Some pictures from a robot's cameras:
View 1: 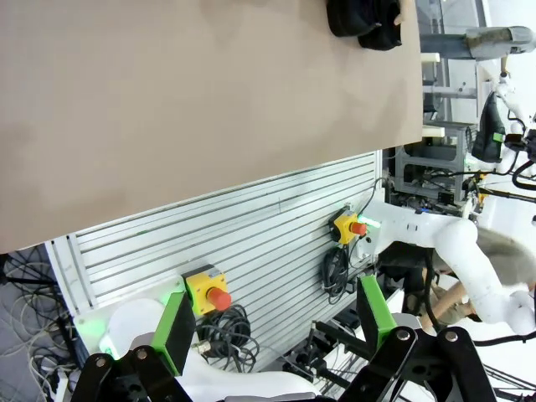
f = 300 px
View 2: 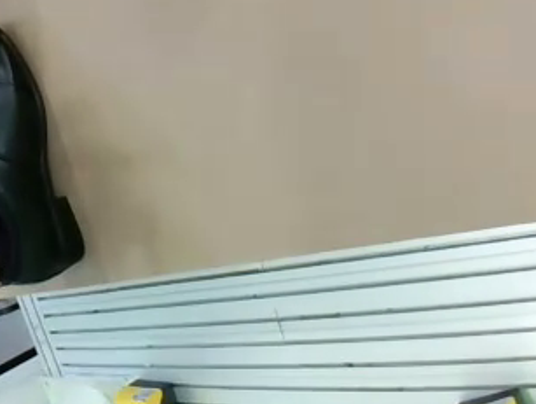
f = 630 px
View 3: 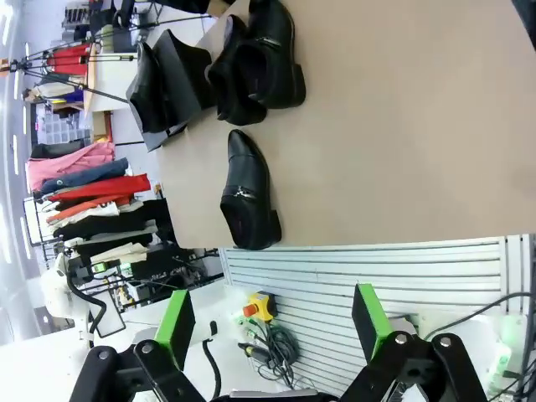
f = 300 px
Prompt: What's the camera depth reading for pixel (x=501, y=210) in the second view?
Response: The distance between the lens and pixel (x=501, y=210) in the second view is 41.1cm.

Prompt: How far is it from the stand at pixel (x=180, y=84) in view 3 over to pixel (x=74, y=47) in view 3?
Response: Going straight from the stand at pixel (x=180, y=84) in view 3 to pixel (x=74, y=47) in view 3 covers 372.9cm.

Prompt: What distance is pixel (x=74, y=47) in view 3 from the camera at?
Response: The camera's distance to pixel (x=74, y=47) in view 3 comes out to 301.0cm.

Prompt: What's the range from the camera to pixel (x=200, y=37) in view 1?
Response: Seen from the camera, pixel (x=200, y=37) in view 1 lies at a depth of 38.4cm.

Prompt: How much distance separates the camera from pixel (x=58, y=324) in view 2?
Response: The scene depth at pixel (x=58, y=324) in view 2 is 96.7cm.

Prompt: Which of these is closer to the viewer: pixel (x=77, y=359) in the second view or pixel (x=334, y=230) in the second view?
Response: Checking pixel (x=77, y=359) in the second view against pixel (x=334, y=230) in the second view, the one with less depth is pixel (x=334, y=230) in the second view.

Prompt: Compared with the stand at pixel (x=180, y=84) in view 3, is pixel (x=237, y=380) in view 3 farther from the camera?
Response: Yes

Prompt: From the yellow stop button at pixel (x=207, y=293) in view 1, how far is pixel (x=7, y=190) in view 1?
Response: The real-world distance between the yellow stop button at pixel (x=207, y=293) in view 1 and pixel (x=7, y=190) in view 1 is approximately 41.6cm.

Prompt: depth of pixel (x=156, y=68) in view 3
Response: The camera's distance to pixel (x=156, y=68) in view 3 comes out to 74.0cm.

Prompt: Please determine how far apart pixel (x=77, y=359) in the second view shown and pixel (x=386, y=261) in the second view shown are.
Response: The 3D distance between pixel (x=77, y=359) in the second view shown and pixel (x=386, y=261) in the second view shown comes to 57.9cm.

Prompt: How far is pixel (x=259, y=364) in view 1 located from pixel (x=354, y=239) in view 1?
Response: The segment joining pixel (x=259, y=364) in view 1 and pixel (x=354, y=239) in view 1 has a length of 50.7cm.

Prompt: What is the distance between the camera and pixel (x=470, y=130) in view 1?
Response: The range from the camera to pixel (x=470, y=130) in view 1 is 227.5cm.

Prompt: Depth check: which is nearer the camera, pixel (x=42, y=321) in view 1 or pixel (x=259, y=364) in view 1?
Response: Of the two, pixel (x=42, y=321) in view 1 and pixel (x=259, y=364) in view 1, the one nearest the camera is pixel (x=259, y=364) in view 1.

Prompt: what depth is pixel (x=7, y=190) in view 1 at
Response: Pixel (x=7, y=190) in view 1 appears at a camera distance of 25.7cm.

